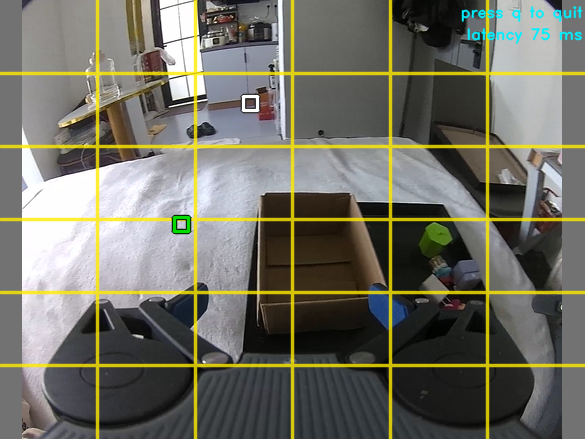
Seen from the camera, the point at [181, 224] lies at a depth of 0.474 meters.
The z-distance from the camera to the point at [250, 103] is 2.423 meters.
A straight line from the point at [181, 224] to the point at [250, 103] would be 2.338 meters long.
